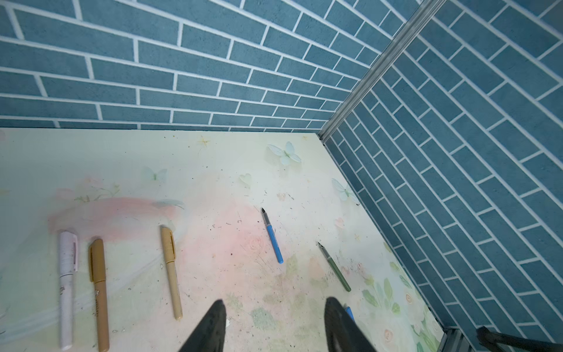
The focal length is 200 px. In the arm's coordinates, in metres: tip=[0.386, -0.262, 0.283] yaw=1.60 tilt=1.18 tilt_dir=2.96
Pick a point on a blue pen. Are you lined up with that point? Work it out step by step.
Blue pen: pixel (266, 220)
Where the gripper would land if lowered straight down: (183, 342)
Gap right in the picture ≈ 0.124 m
Gap up in the picture ≈ 0.213 m
Picture right, in the arm's axes = (cos(yaw), sin(yaw)) = (cos(1.60), sin(1.60)) = (-0.029, 1.000)
Picture up, in the arm's axes = (-sin(yaw), cos(yaw)) = (-1.000, -0.029)
Move = gap right · picture right + gap up · picture up = 0.124 · (-0.029, 1.000) + 0.213 · (-1.000, -0.029) = (-0.217, 0.118) m
Goal = tip + move = (0.386, -0.262) + (-0.217, 0.118) = (0.169, -0.144) m
Length of the move = √((-0.217)² + 0.118²) = 0.247 m
Lined up (within 0.02 m)? 0.247 ≥ 0.02, so no
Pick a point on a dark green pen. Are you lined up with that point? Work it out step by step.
Dark green pen: pixel (325, 253)
Where the gripper would land if lowered straight down: (183, 342)
Gap right in the picture ≈ 0.286 m
Gap up in the picture ≈ 0.170 m
Picture right, in the arm's axes = (cos(yaw), sin(yaw)) = (cos(1.60), sin(1.60)) = (-0.029, 1.000)
Picture up, in the arm's axes = (-sin(yaw), cos(yaw)) = (-1.000, -0.029)
Move = gap right · picture right + gap up · picture up = 0.286 · (-0.029, 1.000) + 0.170 · (-1.000, -0.029) = (-0.178, 0.281) m
Goal = tip + move = (0.386, -0.262) + (-0.178, 0.281) = (0.208, 0.019) m
Length of the move = √((-0.178)² + 0.281²) = 0.333 m
Lined up (within 0.02 m)? 0.333 ≥ 0.02, so no
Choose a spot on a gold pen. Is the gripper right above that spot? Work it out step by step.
Gold pen: pixel (169, 247)
Where the gripper would land if lowered straight down: (183, 342)
Gap right in the picture ≈ -0.056 m
Gap up in the picture ≈ 0.121 m
Picture right, in the arm's axes = (cos(yaw), sin(yaw)) = (cos(1.60), sin(1.60)) = (-0.029, 1.000)
Picture up, in the arm's axes = (-sin(yaw), cos(yaw)) = (-1.000, -0.029)
Move = gap right · picture right + gap up · picture up = -0.056 · (-0.029, 1.000) + 0.121 · (-1.000, -0.029) = (-0.119, -0.060) m
Goal = tip + move = (0.386, -0.262) + (-0.119, -0.060) = (0.267, -0.322) m
Length of the move = √((-0.119)² + (-0.060)²) = 0.133 m
Lined up (within 0.02 m)? 0.133 ≥ 0.02, so no
